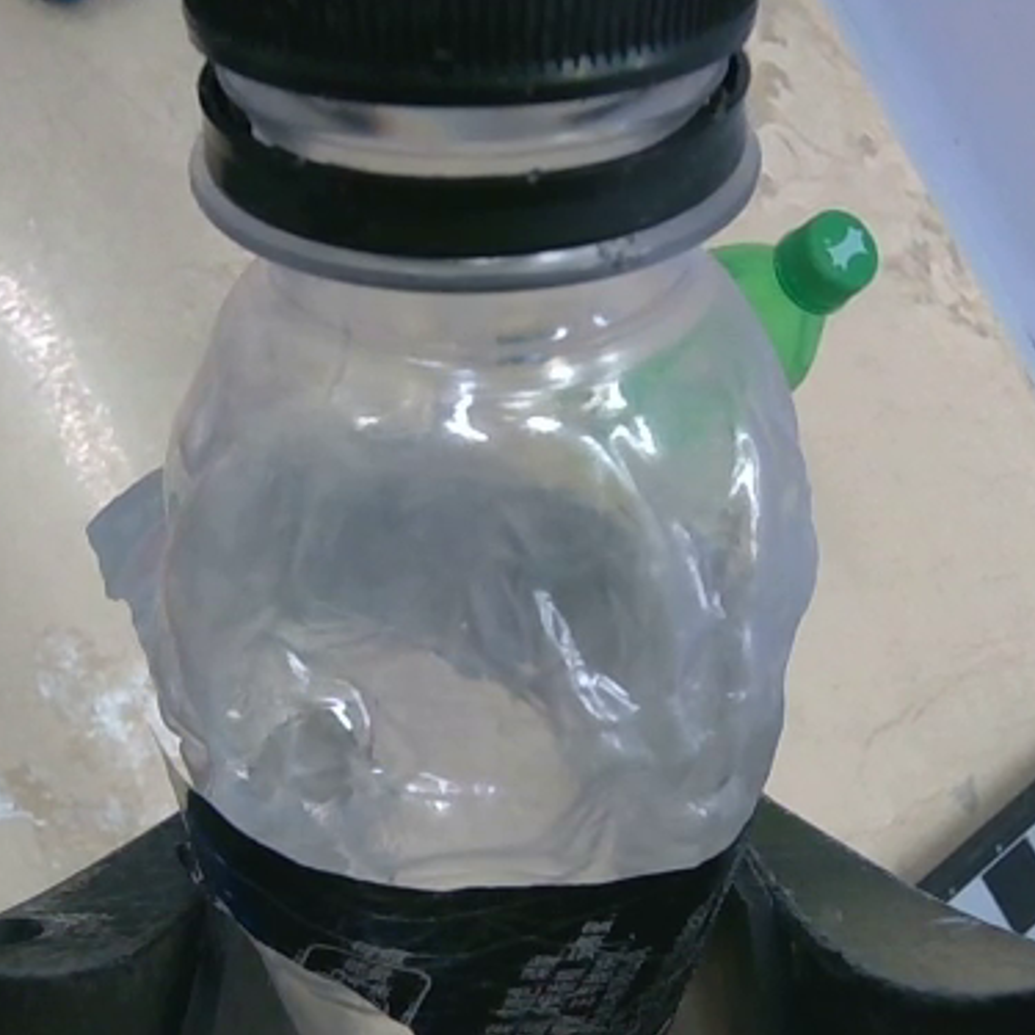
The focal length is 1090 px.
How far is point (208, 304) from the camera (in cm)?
45.0
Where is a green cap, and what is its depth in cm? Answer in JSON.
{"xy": [826, 258], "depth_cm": 36.2}
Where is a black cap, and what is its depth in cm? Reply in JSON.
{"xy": [340, 9], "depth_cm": 4.6}
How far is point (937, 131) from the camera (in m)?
0.614
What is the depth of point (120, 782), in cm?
40.1
